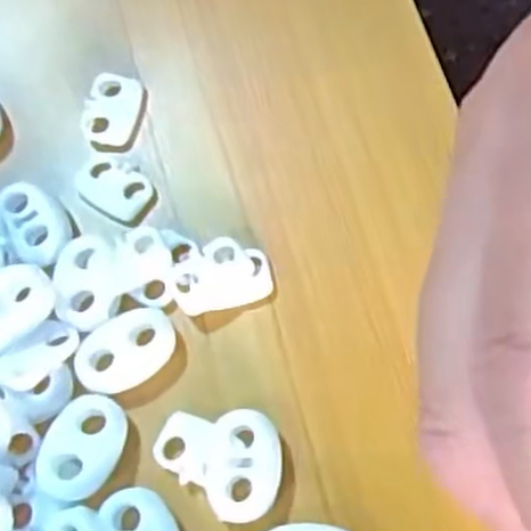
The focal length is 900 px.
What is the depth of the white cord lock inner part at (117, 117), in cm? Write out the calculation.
Edges: (112, 73), (112, 152)
Actual size ~ 1.9 cm
Size in the image = 152 - 73 = 79 px
Depth = focal length * actual size / size in the image = 900 * 1.9 / 79 = 21.6 cm
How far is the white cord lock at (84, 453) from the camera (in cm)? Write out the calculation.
Edges: (106, 396), (54, 499)
Actual size ~ 2.4 cm
Size in the image = sqrt((106 - 54)**2 + (499 - 396)**2) = 115 px
Depth = focal length * actual size / size in the image = 900 * 2.4 / 115 = 18.8 cm
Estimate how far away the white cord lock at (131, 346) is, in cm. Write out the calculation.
Edges: (78, 380), (172, 323)
Actual size ~ 2.4 cm
Size in the image = sqrt((172 - 78)**2 + (380 - 323)**2) = 110 px
Depth = focal length * actual size / size in the image = 900 * 2.4 / 110 = 19.6 cm
